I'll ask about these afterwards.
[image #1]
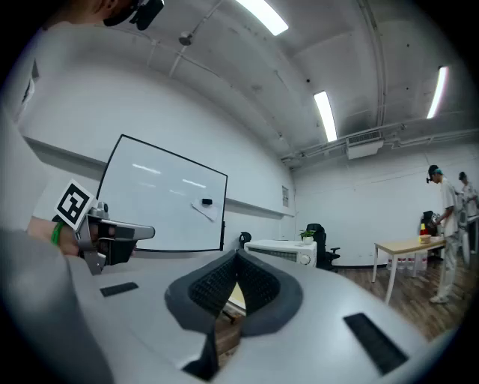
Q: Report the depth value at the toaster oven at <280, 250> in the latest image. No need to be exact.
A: 55 cm
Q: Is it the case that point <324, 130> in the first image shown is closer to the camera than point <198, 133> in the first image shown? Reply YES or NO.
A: NO
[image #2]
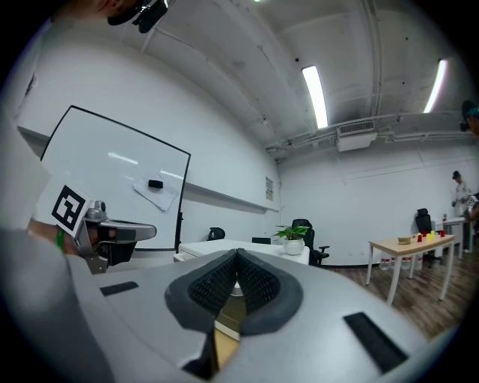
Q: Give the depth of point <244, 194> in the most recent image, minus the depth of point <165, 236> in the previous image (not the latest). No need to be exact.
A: 103 cm
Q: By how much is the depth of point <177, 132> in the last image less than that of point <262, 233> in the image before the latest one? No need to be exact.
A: 107 cm
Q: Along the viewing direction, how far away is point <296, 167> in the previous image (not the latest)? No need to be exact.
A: 336 cm
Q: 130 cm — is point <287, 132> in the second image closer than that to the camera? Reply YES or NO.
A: NO
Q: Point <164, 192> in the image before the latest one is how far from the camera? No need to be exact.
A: 85 cm
